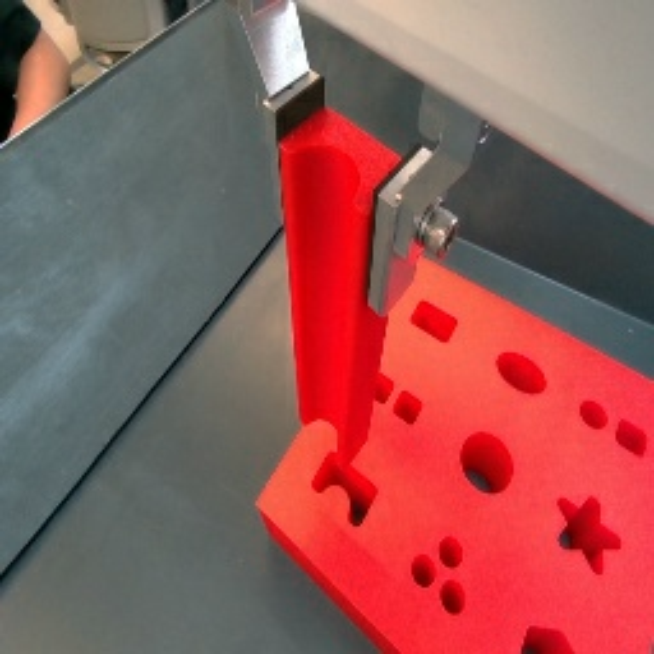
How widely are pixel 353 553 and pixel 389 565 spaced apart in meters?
0.023

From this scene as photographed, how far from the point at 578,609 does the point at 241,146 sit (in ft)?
1.457

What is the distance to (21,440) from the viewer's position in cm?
32.8

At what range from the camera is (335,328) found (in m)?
0.169

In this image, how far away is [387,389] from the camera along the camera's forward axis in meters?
0.320

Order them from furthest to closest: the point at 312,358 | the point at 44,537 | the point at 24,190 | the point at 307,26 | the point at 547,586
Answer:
the point at 307,26
the point at 24,190
the point at 44,537
the point at 547,586
the point at 312,358

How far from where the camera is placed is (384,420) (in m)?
0.299

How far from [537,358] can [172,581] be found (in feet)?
1.023

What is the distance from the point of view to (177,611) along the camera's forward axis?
0.292 m

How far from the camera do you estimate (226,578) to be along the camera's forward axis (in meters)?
0.300

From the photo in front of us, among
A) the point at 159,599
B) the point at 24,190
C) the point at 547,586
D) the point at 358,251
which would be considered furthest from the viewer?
the point at 24,190

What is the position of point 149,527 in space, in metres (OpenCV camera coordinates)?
(-0.139, 0.123, 0.323)

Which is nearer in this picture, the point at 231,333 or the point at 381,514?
the point at 381,514

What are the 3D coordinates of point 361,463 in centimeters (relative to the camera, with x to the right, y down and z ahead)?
(3.0, 7.3, 28.4)

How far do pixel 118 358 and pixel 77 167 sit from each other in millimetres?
144

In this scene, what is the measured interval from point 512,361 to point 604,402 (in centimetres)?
6.5

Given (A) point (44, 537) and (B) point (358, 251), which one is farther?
(A) point (44, 537)

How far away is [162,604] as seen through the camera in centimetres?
29.5

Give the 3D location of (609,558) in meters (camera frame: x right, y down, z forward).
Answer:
(0.177, 0.106, 0.241)

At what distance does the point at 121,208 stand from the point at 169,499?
0.217 meters

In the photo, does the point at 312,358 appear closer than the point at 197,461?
Yes

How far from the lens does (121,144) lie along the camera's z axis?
0.400m

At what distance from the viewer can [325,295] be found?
0.158 metres
